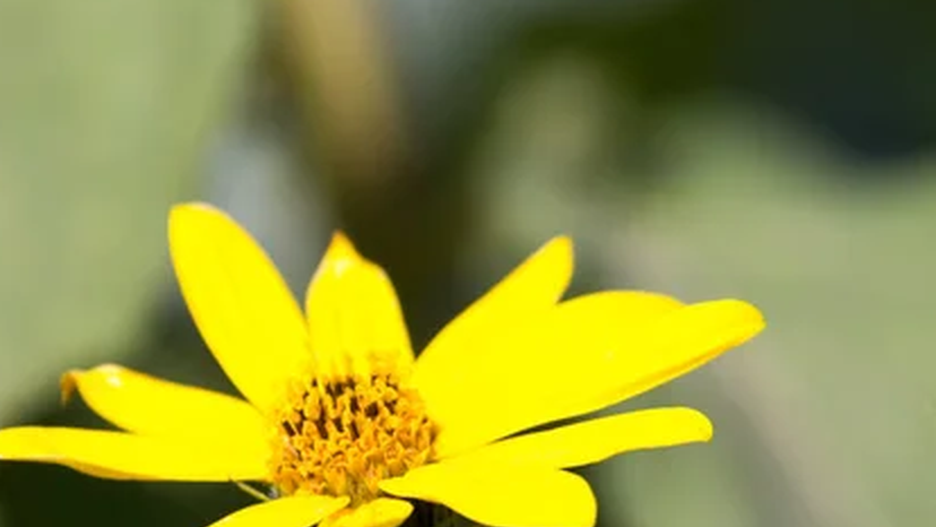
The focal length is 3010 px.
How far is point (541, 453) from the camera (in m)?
0.249
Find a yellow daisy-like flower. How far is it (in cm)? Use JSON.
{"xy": [385, 401], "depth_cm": 27.6}
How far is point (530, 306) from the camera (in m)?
0.275
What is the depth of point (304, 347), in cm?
28.6
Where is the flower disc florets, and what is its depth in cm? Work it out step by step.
Location: (351, 435)
Edge pixels: (274, 458), (423, 410)
Span in pixels = √((423 − 274)² + (458 − 410)²) = 157 px
Physical span ≈ 1.4 cm
Distance = focal length × physical span ÷ span in pixels = 3010 × 1.4 ÷ 157 = 26.8 cm
